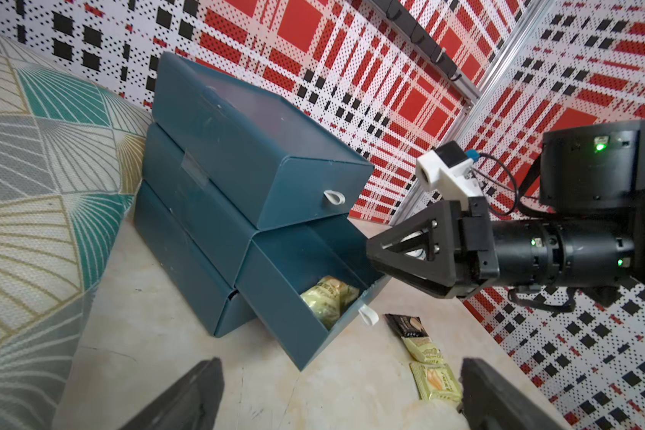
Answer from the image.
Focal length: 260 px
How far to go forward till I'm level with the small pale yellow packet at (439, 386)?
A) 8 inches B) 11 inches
A
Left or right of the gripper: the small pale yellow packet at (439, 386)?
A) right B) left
A
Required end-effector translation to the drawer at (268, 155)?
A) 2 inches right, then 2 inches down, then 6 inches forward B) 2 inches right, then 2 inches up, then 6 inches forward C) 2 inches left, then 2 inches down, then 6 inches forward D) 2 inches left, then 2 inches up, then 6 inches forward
D
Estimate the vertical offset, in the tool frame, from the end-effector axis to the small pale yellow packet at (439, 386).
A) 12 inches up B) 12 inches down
B
